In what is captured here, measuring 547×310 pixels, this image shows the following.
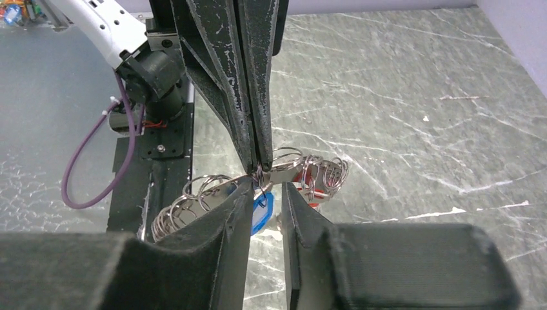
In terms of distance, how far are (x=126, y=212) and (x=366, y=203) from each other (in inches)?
14.61

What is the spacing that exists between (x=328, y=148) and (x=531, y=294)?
1.157 ft

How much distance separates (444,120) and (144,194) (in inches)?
21.60

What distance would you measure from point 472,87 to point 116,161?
69.4 cm

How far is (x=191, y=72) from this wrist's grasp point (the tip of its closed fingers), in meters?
0.081

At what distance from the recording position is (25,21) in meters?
0.611

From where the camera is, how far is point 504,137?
0.514 meters

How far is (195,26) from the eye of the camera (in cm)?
14.4

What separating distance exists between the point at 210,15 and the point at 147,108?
1.317ft

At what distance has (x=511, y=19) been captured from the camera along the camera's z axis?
0.634 meters

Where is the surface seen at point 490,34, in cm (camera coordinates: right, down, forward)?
(50.1, -28.1, 65.4)

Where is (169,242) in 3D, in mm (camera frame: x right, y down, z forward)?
(-28, 23, 71)

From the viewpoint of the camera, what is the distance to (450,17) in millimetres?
680

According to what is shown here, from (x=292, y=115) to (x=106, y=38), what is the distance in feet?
1.010

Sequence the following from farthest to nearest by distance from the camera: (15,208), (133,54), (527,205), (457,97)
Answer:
(457,97), (527,205), (15,208), (133,54)

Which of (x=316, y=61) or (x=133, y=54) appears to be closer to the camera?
(x=133, y=54)

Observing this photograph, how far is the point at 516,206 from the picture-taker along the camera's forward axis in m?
0.451

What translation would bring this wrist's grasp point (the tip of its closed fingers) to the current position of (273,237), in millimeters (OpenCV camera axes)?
(-1, 105, 266)

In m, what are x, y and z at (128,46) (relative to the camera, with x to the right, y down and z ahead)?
(-0.199, -0.142, 0.369)

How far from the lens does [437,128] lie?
1.705ft

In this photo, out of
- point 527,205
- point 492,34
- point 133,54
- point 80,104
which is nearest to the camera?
point 133,54

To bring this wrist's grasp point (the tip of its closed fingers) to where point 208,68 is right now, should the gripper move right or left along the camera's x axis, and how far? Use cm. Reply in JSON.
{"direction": "left", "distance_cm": 3.0}

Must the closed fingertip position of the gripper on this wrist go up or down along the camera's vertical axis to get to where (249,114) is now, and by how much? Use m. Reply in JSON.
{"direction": "up", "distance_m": 0.036}

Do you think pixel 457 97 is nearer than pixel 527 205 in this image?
No

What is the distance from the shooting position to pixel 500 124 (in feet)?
1.731

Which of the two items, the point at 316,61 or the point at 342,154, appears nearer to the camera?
the point at 342,154

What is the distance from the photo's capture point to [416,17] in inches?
26.61
